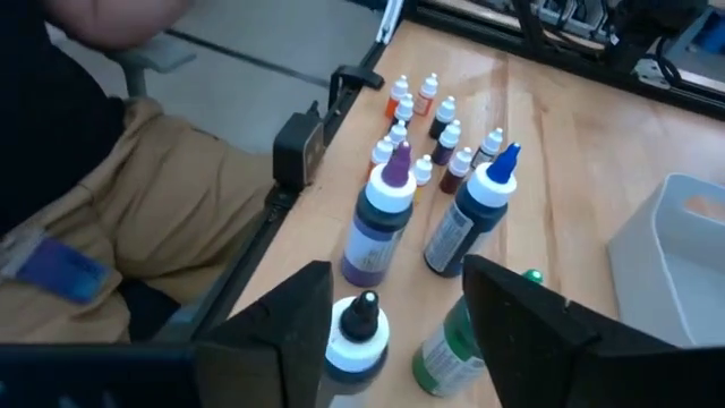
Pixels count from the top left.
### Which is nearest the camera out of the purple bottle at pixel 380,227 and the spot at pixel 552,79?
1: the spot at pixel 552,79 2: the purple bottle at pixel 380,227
2

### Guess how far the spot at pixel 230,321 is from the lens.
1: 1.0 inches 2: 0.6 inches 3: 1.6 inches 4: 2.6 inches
4

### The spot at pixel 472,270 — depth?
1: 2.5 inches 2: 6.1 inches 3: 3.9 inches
3

